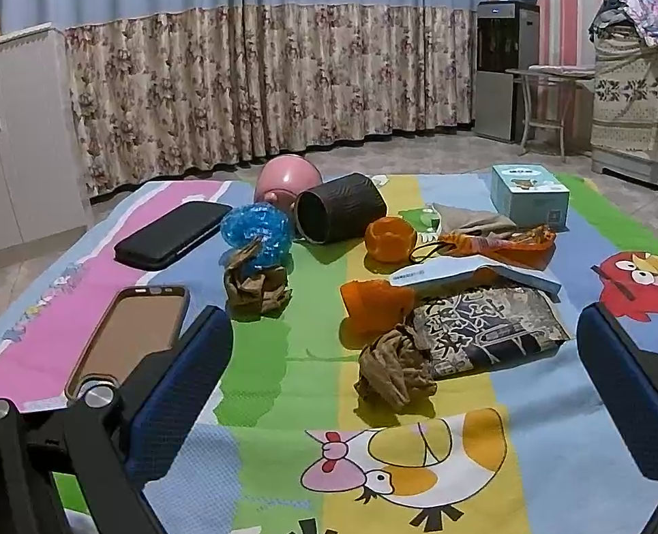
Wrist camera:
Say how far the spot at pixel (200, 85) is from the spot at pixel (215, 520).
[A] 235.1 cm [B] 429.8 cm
[A] 235.1 cm
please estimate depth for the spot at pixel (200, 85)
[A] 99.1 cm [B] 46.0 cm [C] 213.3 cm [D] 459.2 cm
[C] 213.3 cm
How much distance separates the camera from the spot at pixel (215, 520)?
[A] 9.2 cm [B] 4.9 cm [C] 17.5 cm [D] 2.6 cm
[C] 17.5 cm
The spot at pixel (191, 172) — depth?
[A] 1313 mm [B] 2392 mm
[B] 2392 mm
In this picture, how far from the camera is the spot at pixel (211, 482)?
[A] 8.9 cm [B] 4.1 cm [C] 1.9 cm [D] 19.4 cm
[D] 19.4 cm
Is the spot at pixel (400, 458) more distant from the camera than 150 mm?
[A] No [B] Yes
[B] Yes
